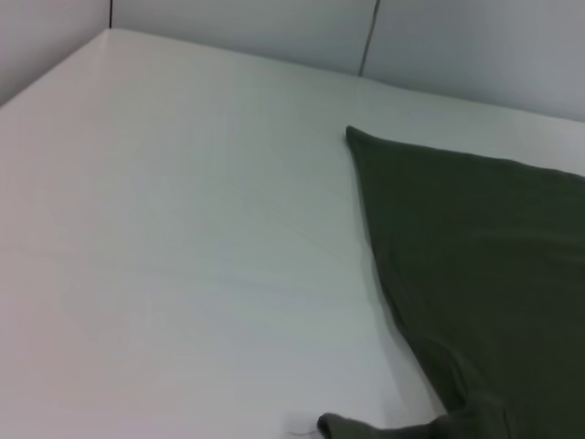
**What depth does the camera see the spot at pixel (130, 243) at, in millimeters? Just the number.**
352

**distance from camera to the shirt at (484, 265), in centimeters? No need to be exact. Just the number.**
41

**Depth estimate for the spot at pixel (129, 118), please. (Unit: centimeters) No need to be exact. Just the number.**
54

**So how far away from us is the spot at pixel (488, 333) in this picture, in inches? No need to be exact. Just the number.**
13

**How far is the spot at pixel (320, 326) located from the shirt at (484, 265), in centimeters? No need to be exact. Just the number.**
16

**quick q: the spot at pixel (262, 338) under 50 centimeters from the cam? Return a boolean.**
true

